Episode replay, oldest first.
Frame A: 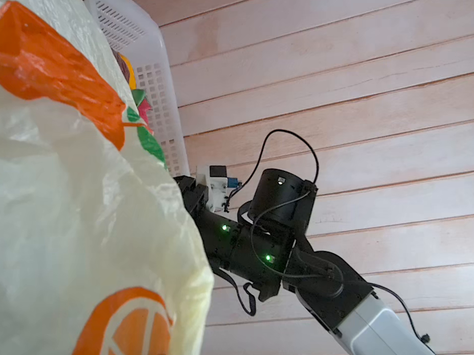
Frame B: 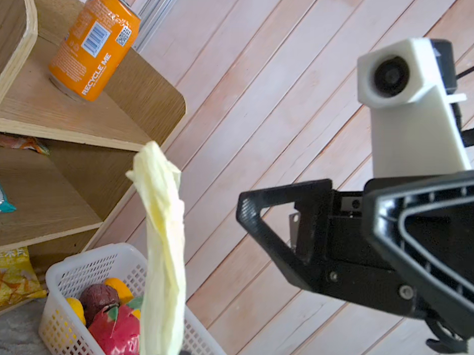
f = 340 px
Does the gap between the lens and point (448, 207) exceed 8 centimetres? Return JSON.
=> {"answer": true}
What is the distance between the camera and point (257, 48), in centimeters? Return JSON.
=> {"answer_cm": 71.0}
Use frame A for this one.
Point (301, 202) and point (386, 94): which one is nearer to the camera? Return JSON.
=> {"answer": "point (301, 202)"}
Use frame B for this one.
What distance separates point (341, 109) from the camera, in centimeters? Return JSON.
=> {"answer_cm": 68.3}
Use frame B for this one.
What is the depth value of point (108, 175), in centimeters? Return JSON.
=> {"answer_cm": 52.2}
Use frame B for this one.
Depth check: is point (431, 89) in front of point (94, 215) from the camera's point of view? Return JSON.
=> {"answer": true}
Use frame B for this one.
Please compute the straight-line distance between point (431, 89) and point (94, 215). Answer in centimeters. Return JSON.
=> {"answer_cm": 47.0}
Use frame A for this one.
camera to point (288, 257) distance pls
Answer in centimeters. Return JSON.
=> {"answer_cm": 39.0}
